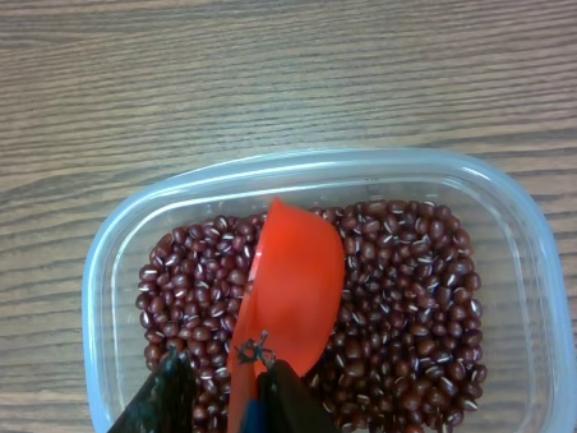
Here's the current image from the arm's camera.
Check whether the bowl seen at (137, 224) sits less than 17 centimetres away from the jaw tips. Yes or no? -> Yes
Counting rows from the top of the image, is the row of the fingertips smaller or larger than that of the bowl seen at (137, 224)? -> Larger
